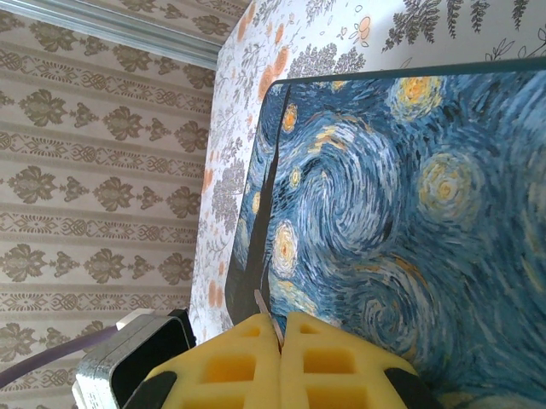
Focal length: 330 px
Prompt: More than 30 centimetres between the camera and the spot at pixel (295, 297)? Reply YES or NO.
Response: NO

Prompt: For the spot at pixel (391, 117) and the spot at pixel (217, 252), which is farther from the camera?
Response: the spot at pixel (217, 252)

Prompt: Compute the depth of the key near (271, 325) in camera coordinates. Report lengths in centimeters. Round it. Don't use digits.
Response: eight centimetres

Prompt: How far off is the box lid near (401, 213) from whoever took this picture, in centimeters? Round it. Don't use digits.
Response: nine centimetres

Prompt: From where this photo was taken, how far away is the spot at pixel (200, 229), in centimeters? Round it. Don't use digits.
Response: sixty-one centimetres

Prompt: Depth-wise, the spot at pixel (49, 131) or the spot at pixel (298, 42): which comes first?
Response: the spot at pixel (298, 42)

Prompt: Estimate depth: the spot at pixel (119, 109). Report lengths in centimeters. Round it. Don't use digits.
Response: sixty-six centimetres

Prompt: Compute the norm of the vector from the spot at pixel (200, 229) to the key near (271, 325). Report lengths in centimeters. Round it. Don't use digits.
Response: fifty-five centimetres

